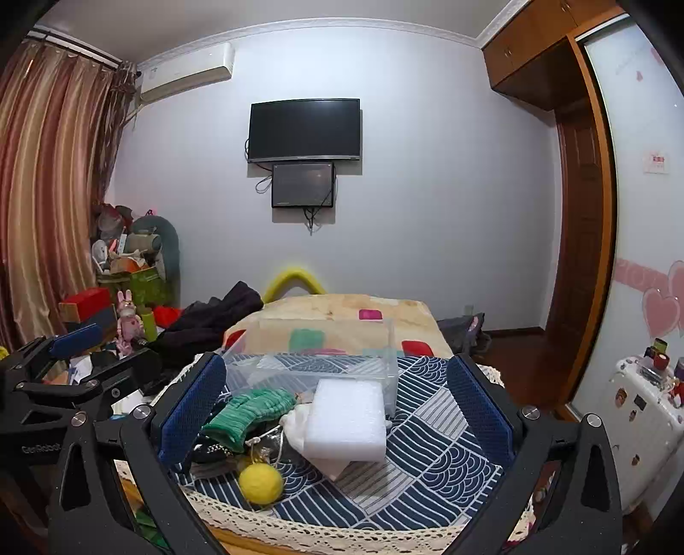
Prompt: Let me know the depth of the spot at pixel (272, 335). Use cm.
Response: Around 48 centimetres.

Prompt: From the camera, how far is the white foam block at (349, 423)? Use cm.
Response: Around 22 centimetres.

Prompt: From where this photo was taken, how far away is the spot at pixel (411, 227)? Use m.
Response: Around 1.65 metres.

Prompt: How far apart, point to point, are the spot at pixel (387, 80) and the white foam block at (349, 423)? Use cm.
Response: Around 194 centimetres.

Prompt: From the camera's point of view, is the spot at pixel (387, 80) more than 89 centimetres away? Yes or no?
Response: Yes.

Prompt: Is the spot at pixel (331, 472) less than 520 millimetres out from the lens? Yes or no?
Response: Yes.

